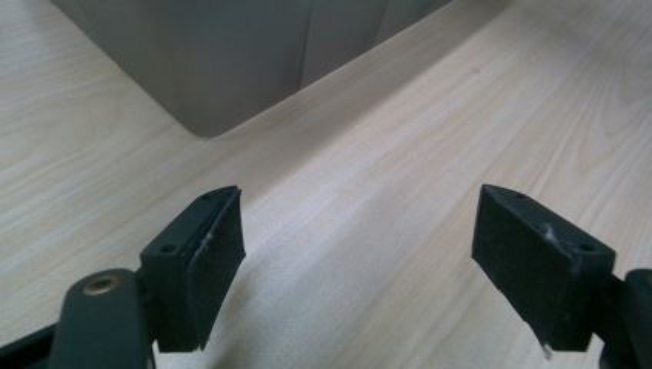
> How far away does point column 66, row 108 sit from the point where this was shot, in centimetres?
14.6 cm
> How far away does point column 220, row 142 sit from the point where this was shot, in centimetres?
15.0 cm
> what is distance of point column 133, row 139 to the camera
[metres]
0.144 m
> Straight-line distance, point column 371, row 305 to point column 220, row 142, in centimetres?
9.4 cm
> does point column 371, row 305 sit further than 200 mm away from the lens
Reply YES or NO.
NO
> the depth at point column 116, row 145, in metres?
0.141 m
